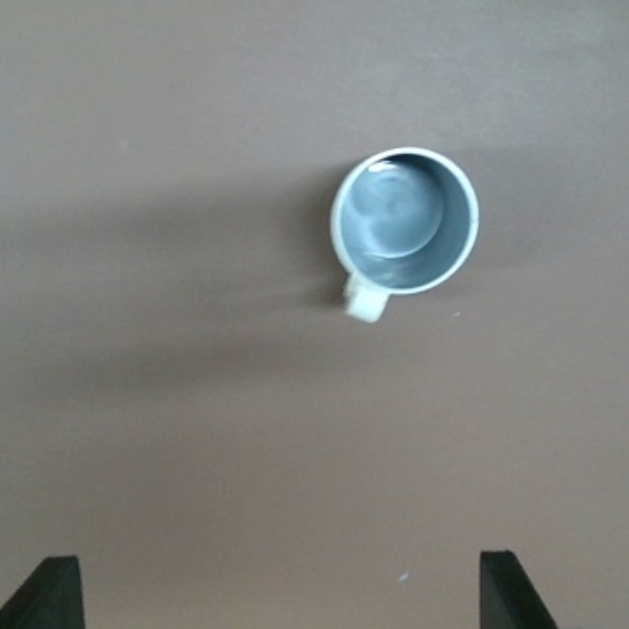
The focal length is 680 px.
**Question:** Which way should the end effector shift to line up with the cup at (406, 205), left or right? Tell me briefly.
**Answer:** Right, judging by the image.

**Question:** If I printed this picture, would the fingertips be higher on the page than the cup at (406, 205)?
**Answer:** No.

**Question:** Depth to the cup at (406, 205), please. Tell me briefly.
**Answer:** Maybe 47.4 cm.

